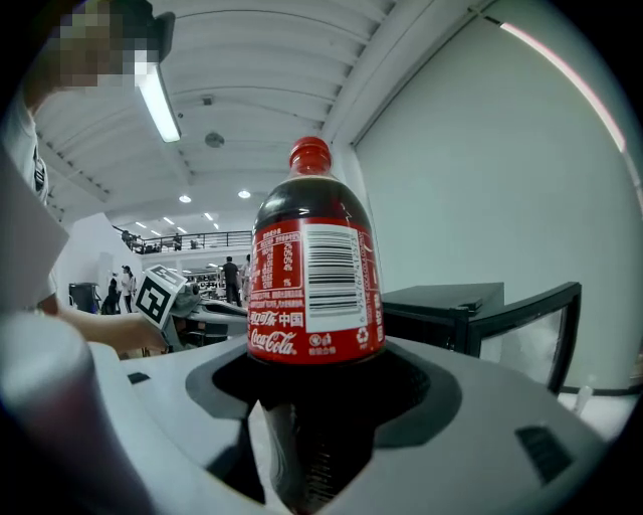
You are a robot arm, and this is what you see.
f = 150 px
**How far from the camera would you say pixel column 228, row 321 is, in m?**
Around 0.208m.

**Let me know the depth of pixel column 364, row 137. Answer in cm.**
Around 133.0cm.

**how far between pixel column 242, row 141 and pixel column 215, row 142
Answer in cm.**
Around 53.3cm.

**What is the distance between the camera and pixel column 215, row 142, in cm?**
Around 106.6cm.

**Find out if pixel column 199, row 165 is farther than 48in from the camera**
Yes.

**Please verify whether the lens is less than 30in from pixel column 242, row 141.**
No.

